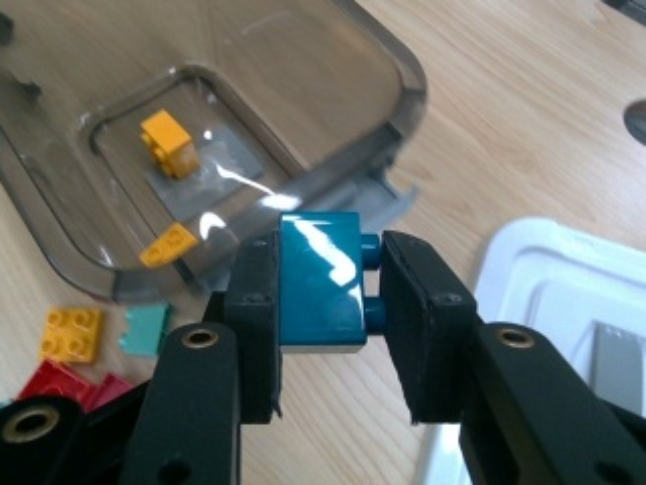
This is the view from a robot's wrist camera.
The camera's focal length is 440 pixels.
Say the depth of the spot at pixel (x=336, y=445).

9.5 inches.

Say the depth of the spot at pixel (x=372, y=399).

9.9 inches.

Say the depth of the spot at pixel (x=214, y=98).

13.1 inches.

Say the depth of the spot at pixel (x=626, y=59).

14.5 inches.

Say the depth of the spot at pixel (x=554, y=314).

10.6 inches.

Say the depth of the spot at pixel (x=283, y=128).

12.8 inches.

